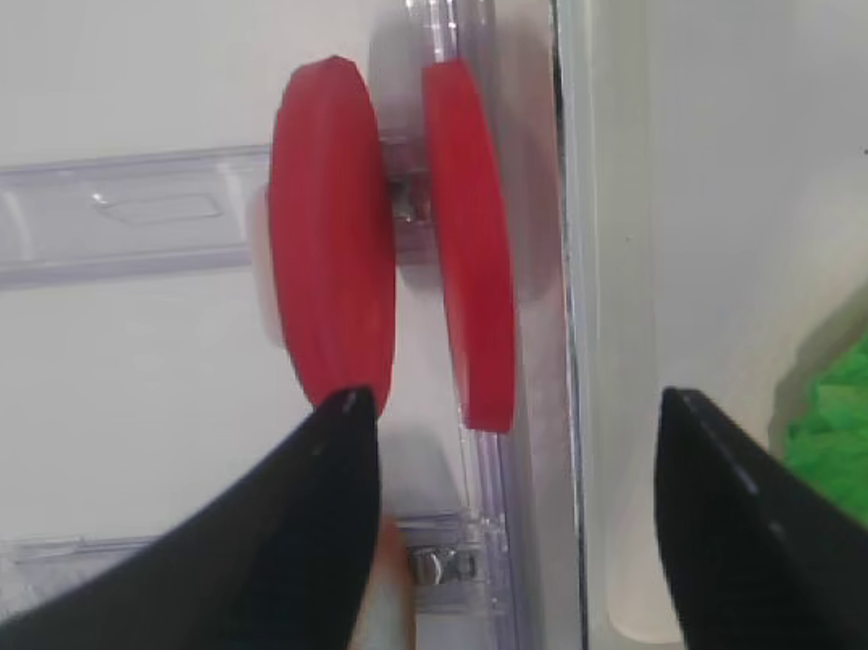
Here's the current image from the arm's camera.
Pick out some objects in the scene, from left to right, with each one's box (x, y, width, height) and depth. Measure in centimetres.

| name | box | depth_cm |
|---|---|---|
| red plastic object | [268, 58, 127, 355] | 14.7 |
| red plastic object | [424, 61, 92, 371] | 14.0 |

